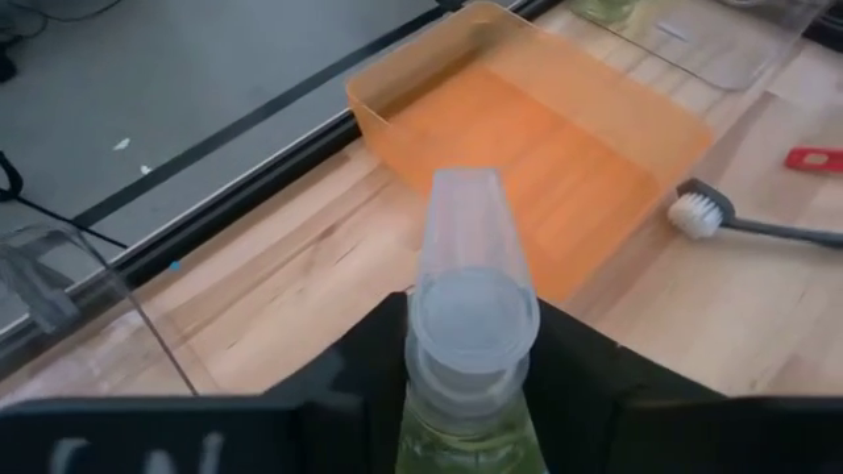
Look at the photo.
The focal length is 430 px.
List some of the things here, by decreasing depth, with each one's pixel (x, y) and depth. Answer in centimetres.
clear plastic container: [727, 44]; 48.2 cm
orange plastic bin: [582, 150]; 40.7 cm
clear plastic container: [55, 287]; 31.0 cm

